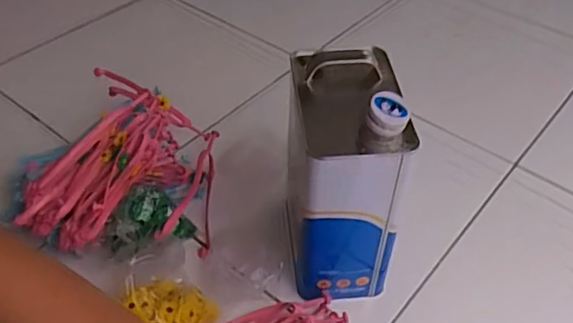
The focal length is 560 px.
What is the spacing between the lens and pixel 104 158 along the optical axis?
2.267 ft

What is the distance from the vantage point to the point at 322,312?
2.051 feet

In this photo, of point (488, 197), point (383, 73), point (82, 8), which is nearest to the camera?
point (383, 73)

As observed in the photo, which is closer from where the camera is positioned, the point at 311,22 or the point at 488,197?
the point at 488,197

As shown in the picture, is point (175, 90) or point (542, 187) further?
point (175, 90)

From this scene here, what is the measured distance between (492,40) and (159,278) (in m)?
0.792

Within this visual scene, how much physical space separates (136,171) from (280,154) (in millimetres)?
191

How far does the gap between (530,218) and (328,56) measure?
420mm

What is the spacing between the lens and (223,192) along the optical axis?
79.4 centimetres

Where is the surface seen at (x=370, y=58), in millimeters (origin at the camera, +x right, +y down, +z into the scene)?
(85, -103, 564)

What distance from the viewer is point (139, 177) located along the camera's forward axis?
27.19 inches

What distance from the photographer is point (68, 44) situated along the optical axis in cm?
108.7

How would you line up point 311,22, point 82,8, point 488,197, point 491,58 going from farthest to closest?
point 311,22, point 82,8, point 491,58, point 488,197

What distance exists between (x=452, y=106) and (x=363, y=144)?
609 mm

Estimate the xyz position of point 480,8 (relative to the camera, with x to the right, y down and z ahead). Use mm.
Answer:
(378, -298, 1090)

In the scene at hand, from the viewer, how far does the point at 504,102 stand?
102.9 cm

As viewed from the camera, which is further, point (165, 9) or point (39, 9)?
point (39, 9)

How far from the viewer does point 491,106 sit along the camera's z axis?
40.93 inches

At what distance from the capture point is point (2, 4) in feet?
4.190

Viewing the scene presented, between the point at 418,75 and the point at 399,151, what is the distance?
0.621 m

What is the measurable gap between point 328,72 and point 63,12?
0.888 metres

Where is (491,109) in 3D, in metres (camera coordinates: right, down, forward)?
(0.379, -0.095, 1.037)

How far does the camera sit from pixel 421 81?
108.1 cm
